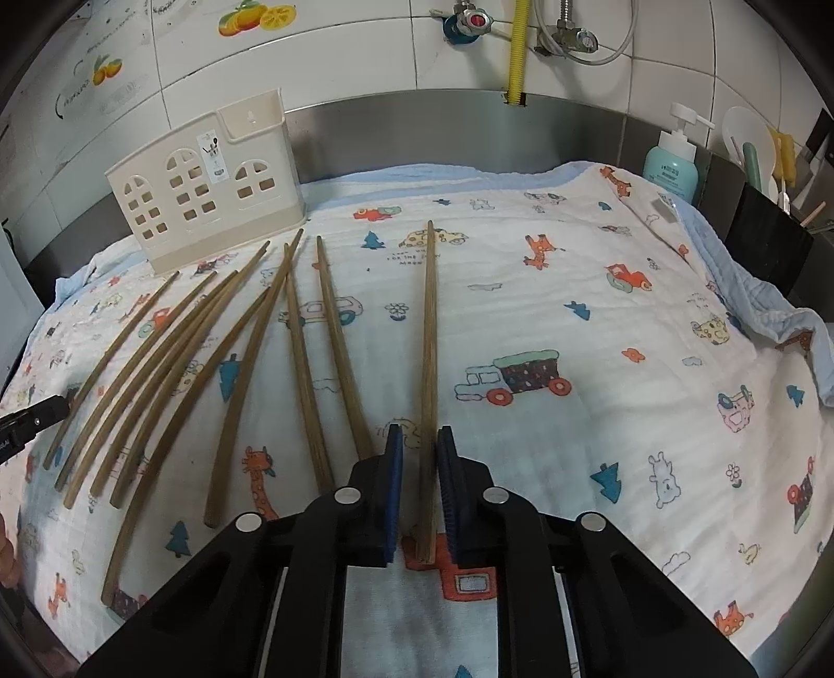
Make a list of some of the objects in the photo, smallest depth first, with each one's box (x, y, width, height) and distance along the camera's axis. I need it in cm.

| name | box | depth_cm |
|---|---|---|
| wooden chopstick | [415, 220, 23, 344] | 10.9 |
| wooden chopstick | [204, 229, 99, 299] | 11.4 |
| wooden chopstick | [287, 268, 48, 226] | 12.7 |
| wooden chopstick | [316, 236, 58, 223] | 13.8 |
| white plastic basket | [106, 91, 199, 183] | 22.0 |

